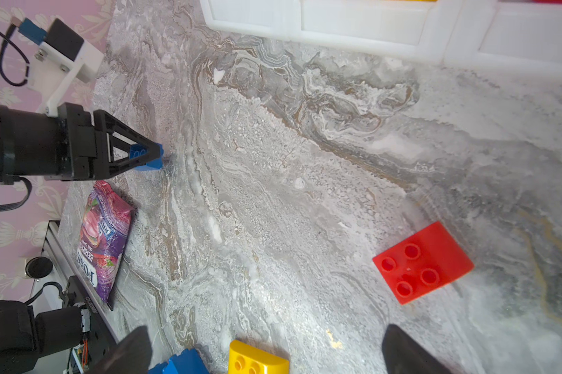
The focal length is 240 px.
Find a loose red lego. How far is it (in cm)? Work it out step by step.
Location: (423, 262)
Edge pixels: (388, 284), (457, 244)
Span in pixels = sqrt((457 - 388)^2 + (284 - 244)^2) = 80 px
Physical span: about 4.8 cm
Depth = focal length * physical span / span in pixels = 240 * 4.8 / 80 = 14.4 cm
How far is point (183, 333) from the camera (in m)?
0.29
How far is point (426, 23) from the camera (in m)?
0.14
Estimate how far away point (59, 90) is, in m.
0.24
